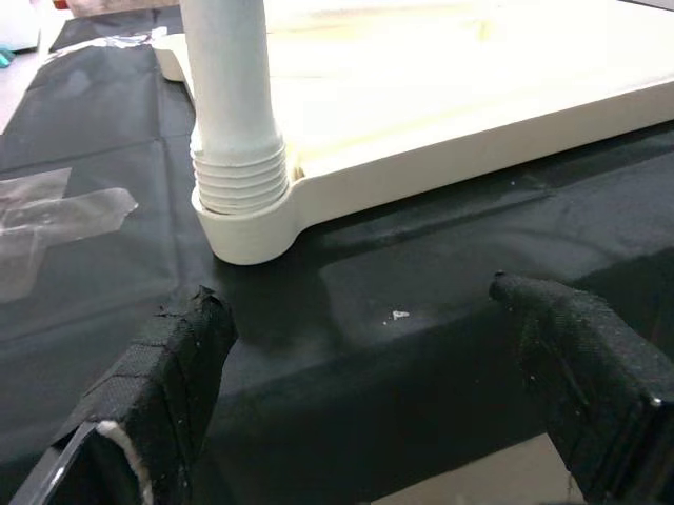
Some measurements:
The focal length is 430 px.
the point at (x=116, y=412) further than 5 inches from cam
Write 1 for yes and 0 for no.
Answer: 0
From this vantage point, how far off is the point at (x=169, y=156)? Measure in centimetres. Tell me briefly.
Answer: The estimated depth of the point at (x=169, y=156) from the camera is 37.2 centimetres.
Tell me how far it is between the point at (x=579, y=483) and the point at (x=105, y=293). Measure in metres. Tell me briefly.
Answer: The Euclidean distance from the point at (x=579, y=483) to the point at (x=105, y=293) measures 0.257 metres.
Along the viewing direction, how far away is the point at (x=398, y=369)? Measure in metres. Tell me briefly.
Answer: The depth of the point at (x=398, y=369) is 0.214 metres.
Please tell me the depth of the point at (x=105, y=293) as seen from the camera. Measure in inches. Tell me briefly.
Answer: The point at (x=105, y=293) lies at roughly 10.0 inches from the camera.
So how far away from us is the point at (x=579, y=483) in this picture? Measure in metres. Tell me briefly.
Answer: The depth of the point at (x=579, y=483) is 0.071 metres.
